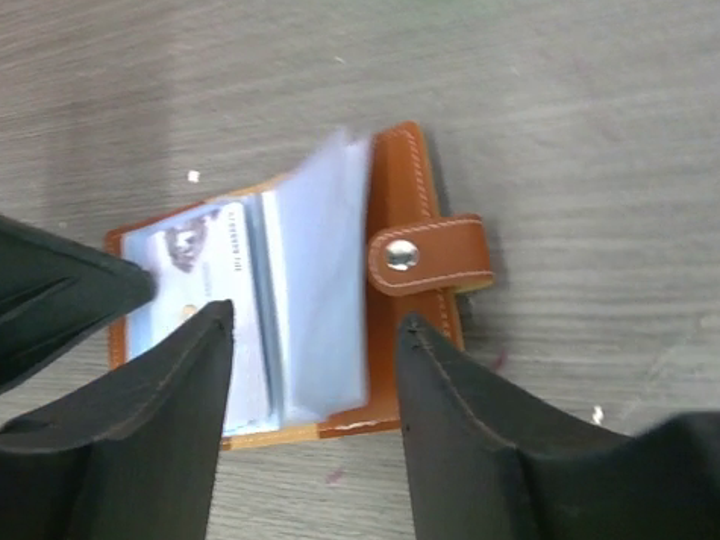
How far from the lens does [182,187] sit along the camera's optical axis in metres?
0.26

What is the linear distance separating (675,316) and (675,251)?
0.067 ft

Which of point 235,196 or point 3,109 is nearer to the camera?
point 235,196

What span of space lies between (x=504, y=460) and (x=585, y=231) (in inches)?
5.96

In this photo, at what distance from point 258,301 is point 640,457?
19.1cm

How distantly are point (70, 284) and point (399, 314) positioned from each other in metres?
0.12

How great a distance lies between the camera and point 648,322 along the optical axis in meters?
0.19

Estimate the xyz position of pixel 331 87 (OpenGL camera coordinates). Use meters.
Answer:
(-0.012, 0.074, -0.239)

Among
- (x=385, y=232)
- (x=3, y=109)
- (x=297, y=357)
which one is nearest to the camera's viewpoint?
(x=385, y=232)

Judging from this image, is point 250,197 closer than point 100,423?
No

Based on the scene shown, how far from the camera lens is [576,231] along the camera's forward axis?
201 millimetres

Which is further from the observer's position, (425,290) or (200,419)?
(425,290)

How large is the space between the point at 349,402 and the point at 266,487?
0.207 ft

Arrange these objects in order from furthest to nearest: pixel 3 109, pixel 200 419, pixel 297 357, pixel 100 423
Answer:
pixel 3 109 > pixel 297 357 > pixel 200 419 > pixel 100 423

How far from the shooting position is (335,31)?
0.24 metres

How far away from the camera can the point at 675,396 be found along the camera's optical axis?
0.613 ft

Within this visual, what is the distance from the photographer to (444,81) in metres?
0.22

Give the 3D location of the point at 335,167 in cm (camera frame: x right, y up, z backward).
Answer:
(-0.9, 3.5, -20.3)

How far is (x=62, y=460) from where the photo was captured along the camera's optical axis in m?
0.05

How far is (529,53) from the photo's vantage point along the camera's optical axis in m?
0.21

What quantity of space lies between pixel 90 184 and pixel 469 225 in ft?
0.63

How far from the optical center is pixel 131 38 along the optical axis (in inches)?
11.06

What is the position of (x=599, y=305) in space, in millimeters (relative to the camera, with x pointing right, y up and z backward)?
(77, -11, -197)
